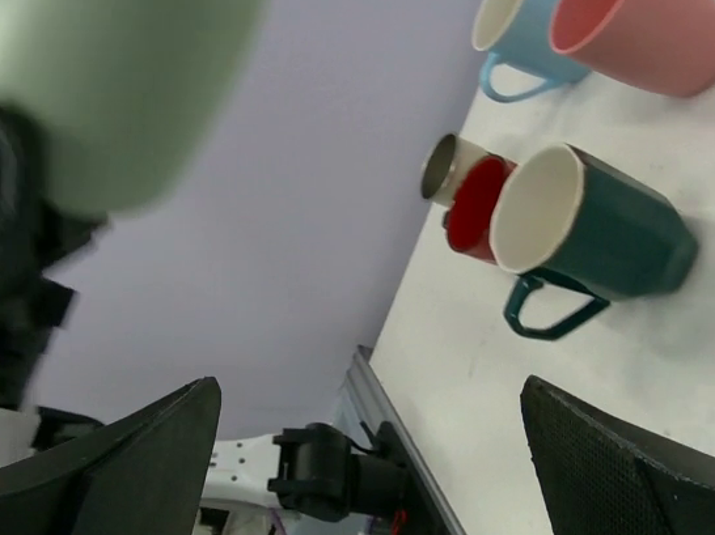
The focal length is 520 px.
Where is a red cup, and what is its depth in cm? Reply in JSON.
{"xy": [477, 194], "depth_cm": 47.0}
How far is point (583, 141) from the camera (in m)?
0.463
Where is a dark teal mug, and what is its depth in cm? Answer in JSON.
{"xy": [579, 226], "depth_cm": 28.3}
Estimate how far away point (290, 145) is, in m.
0.704
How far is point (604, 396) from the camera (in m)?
0.369
